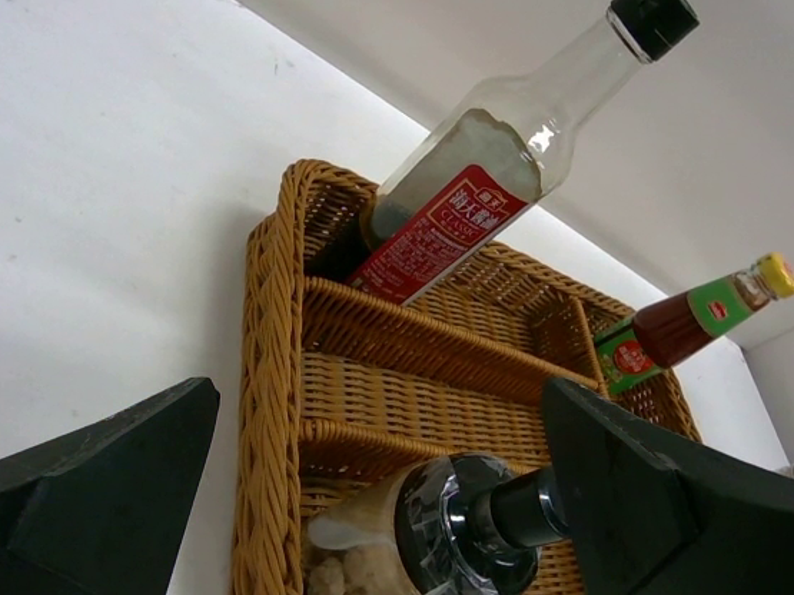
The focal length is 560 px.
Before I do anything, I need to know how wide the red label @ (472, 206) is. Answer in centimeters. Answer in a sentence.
It's about 3.4 centimetres across.

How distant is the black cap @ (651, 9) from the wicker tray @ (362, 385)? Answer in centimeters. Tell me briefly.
Best guess: 24.5 centimetres.

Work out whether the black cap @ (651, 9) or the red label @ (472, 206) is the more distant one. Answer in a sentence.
The farther one is the red label.

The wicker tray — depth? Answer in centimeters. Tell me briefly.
About 35.6 centimetres.

